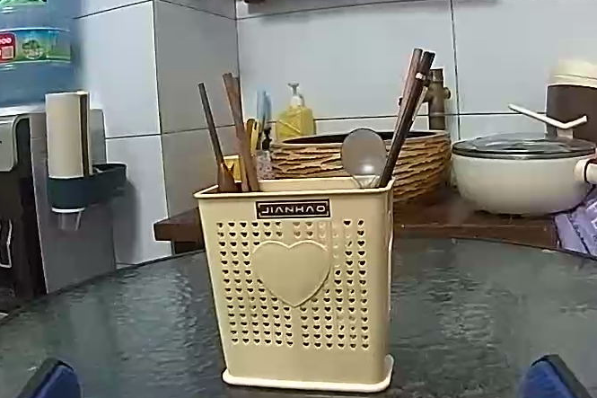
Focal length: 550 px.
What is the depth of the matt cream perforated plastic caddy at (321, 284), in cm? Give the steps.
Physical size ~ 13.2 cm
Endpoints: (212, 285), (389, 284)
Size in pixels = sqrt((389 - 212)**2 + (285 - 284)**2) = 177 px
Depth = focal length * physical size / size in pixels = 550 * 13.2 / 177 = 41.0 cm
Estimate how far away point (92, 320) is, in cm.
58.7
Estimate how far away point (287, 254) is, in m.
0.393
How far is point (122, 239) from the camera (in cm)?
125.7
